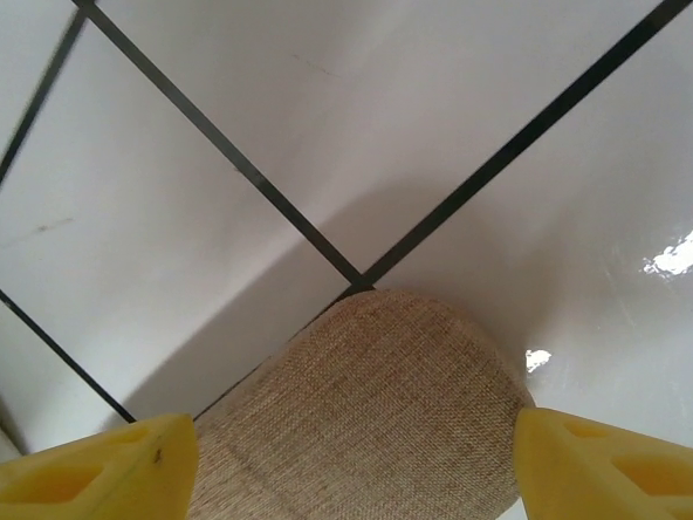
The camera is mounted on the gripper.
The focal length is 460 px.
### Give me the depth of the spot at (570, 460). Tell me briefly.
Estimated at 7.1 cm.

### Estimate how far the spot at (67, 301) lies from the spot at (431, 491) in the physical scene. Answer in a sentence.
I get 12.6 cm.

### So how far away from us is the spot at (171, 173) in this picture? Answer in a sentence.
I'd estimate 12.5 cm.

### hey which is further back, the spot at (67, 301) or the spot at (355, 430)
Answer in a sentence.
The spot at (67, 301) is more distant.

